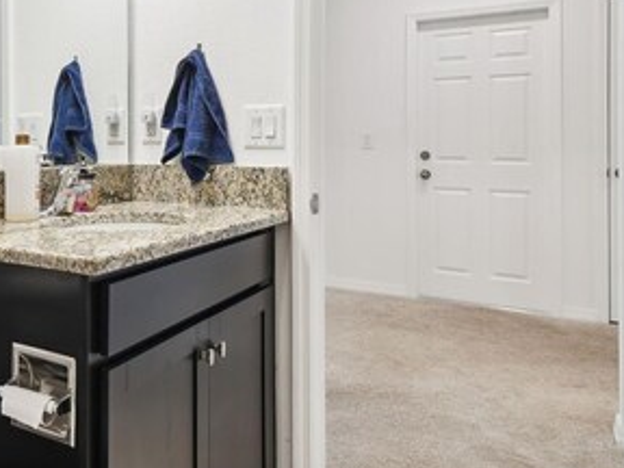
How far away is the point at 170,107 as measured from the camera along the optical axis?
1.82 m

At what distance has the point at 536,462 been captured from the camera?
2.42 m

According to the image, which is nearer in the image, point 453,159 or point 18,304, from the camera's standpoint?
point 18,304

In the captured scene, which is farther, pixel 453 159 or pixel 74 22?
pixel 453 159

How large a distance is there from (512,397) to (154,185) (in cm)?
186

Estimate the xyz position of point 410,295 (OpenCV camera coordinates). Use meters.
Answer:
(0.63, 0.40, 4.65)

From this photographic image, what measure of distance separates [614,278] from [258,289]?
309 centimetres

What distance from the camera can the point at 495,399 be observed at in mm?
2935

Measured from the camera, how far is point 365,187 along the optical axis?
4658 millimetres

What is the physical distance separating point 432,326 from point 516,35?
6.31 ft

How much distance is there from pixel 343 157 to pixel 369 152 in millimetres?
189

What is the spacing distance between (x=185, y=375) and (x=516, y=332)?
9.68 feet

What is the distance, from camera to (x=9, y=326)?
3.58 feet

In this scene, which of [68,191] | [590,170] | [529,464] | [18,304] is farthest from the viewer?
[590,170]

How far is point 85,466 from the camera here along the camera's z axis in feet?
3.47

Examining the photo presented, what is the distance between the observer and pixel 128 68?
1.93 m

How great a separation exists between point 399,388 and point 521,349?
968 mm

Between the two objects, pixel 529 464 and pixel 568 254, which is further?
pixel 568 254

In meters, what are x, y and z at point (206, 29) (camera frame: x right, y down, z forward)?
(-0.32, -0.64, 1.83)

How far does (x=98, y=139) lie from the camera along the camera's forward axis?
189 centimetres

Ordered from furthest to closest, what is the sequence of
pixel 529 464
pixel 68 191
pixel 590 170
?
pixel 590 170
pixel 529 464
pixel 68 191

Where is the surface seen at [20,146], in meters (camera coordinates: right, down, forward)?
(-0.74, -0.22, 1.43)

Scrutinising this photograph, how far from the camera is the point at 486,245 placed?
14.7ft
